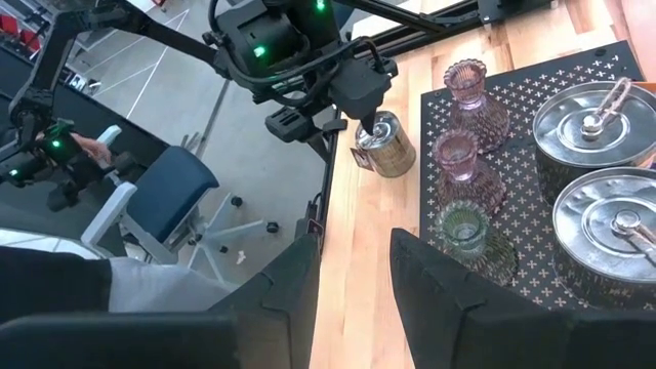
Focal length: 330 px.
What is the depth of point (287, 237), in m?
1.740
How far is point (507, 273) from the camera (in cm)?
29.9
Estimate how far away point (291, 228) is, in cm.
175.5
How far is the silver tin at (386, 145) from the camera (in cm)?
51.4
